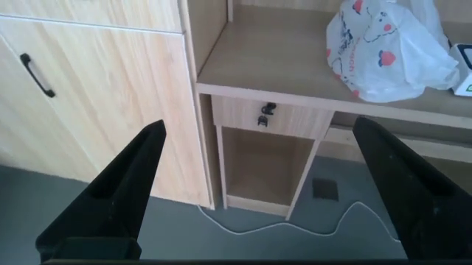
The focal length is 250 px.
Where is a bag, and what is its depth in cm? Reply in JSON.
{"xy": [391, 51], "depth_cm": 40.5}
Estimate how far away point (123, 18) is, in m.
0.445
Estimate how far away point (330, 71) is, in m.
0.557
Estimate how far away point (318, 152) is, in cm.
117.0
